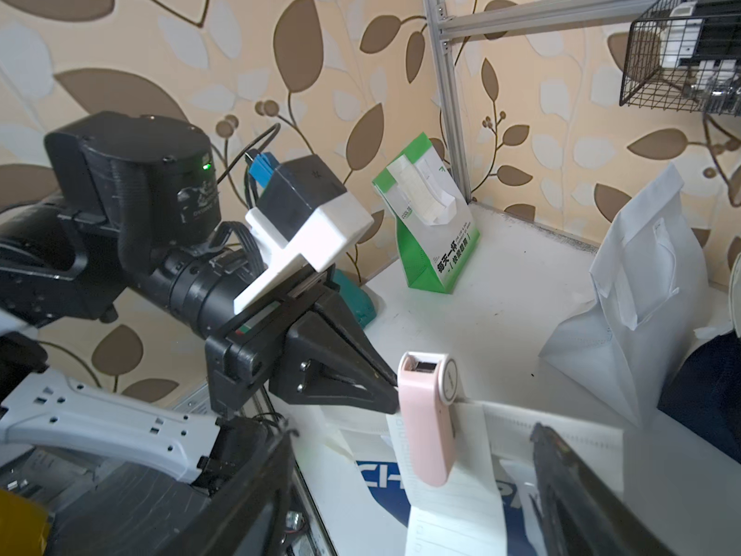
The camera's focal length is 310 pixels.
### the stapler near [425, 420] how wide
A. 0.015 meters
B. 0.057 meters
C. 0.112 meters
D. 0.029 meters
D

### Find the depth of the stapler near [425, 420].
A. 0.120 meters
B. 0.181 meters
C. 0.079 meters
B

